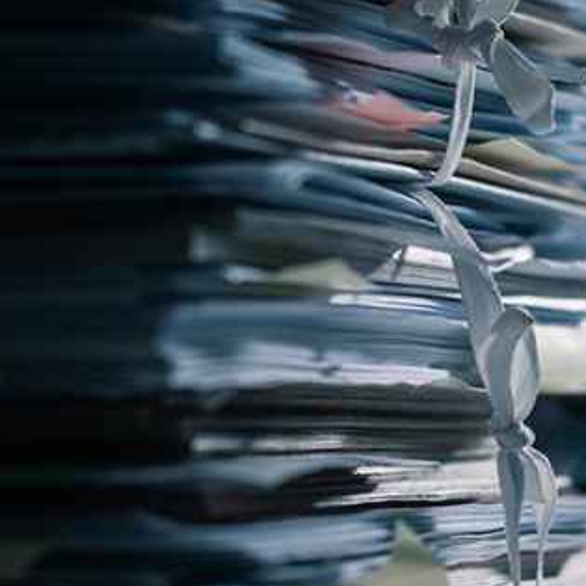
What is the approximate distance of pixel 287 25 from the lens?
71 cm

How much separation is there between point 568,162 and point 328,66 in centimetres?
21

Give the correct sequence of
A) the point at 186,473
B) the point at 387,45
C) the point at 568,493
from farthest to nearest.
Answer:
the point at 568,493 → the point at 387,45 → the point at 186,473

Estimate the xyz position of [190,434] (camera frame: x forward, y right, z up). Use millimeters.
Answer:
(643, -34, -47)

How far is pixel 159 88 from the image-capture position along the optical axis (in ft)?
2.20

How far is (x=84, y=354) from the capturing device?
25.4 inches

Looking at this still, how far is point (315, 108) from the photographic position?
697 mm

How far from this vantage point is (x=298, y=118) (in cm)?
69

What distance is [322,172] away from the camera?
683mm

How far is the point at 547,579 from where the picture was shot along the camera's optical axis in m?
0.84

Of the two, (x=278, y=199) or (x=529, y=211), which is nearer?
(x=278, y=199)

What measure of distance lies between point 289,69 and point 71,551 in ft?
0.62

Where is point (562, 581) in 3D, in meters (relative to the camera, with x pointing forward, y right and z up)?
(0.85, 0.12, -0.13)

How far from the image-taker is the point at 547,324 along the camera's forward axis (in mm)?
887

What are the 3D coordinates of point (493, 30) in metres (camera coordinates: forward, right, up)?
(0.77, 0.08, 0.10)

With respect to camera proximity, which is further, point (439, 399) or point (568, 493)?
point (568, 493)

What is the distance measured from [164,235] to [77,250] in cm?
3

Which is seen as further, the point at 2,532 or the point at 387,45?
the point at 387,45

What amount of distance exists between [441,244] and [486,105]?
101 mm

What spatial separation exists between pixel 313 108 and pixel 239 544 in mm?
164

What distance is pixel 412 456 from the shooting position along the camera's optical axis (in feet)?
2.49

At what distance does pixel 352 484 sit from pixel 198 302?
0.35 feet

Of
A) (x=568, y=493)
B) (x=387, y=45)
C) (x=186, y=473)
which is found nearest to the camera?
(x=186, y=473)
